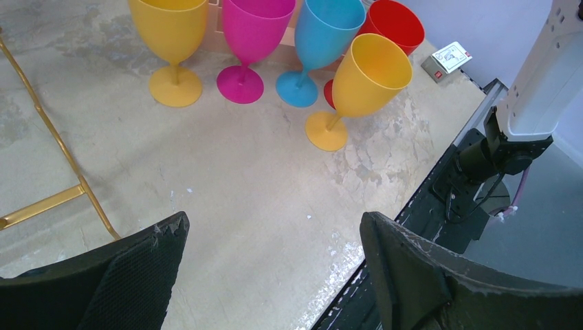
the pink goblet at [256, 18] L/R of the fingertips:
left
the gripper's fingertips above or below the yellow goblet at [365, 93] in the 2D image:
below
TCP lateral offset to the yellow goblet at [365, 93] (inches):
3.5 to the right
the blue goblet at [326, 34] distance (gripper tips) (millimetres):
280
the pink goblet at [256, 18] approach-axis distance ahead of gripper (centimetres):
24.9
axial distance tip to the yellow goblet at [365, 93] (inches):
8.4
